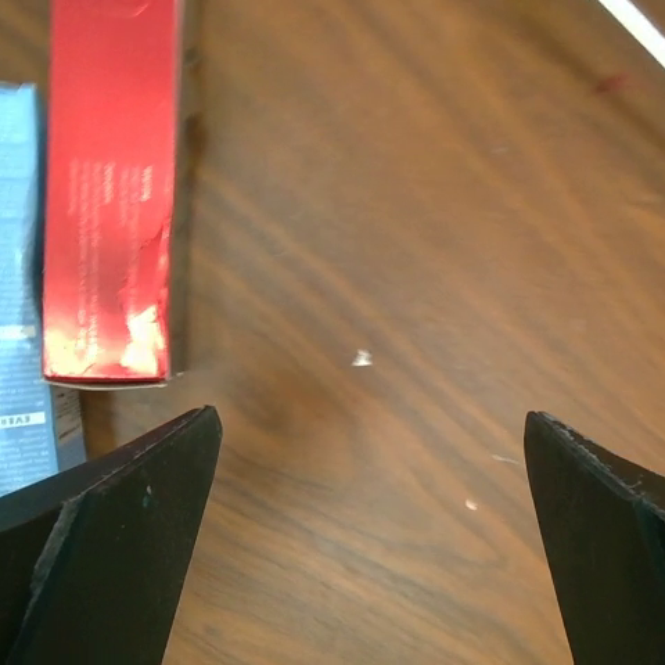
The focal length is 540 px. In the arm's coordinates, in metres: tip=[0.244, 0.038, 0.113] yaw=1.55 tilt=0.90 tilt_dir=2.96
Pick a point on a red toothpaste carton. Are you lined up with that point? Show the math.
Red toothpaste carton: at (121, 111)
Spot straight below the gripper: (333, 399)
Gap right in the image: about -0.081 m
Gap up in the image: about 0.105 m
Image right, in the arm's axes = (cos(yaw), sin(yaw)) = (cos(1.55), sin(1.55)) = (0.021, 1.000)
Image up, in the arm's axes = (-sin(yaw), cos(yaw)) = (-1.000, 0.021)
Move = gap right * image right + gap up * image up = -0.081 * (0.021, 1.000) + 0.105 * (-1.000, 0.021) = (-0.107, -0.079) m
Goal = tip + move = (0.244, 0.038) + (-0.107, -0.079) = (0.137, -0.041) m
Length of the move = sqrt((-0.107)^2 + (-0.079)^2) = 0.133 m
Lined up (within 0.02 m)? 0.133 >= 0.02, so no
